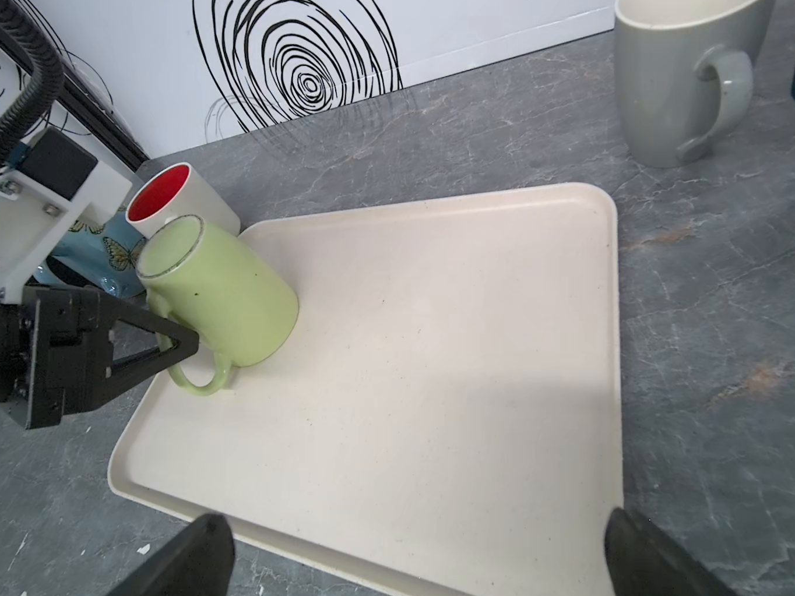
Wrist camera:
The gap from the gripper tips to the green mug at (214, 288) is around 24.4 centimetres.
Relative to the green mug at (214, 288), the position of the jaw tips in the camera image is lower.
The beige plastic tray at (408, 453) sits 15.5 centimetres from the gripper's fingertips.
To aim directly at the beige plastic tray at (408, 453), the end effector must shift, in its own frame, down.
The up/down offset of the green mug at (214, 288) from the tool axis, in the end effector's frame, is 2.5 centimetres down.
